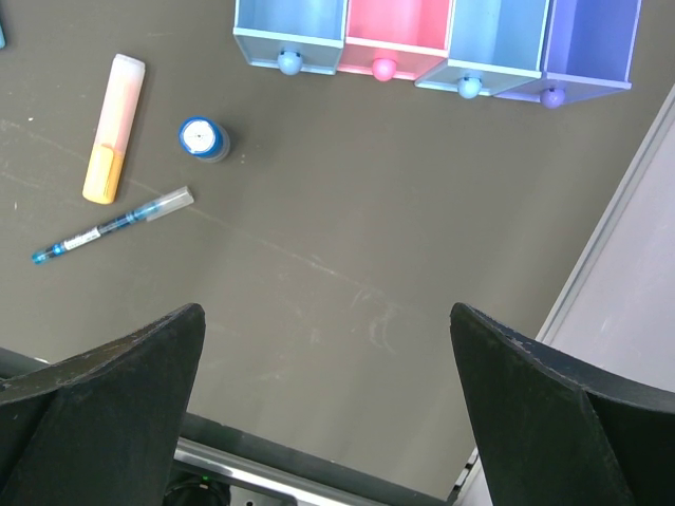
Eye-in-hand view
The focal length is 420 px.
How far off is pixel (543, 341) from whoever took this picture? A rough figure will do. It's roughly 43 cm from the lens.
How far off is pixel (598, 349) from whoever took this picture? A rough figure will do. It's roughly 43 cm from the lens.
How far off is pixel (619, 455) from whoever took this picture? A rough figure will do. It's roughly 6 cm from the lens.
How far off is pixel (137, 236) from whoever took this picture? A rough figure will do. It's roughly 35 cm from the lens.
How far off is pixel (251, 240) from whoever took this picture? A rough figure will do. It's roughly 37 cm from the lens.
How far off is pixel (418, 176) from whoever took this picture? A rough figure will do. It's roughly 38 cm from the lens.
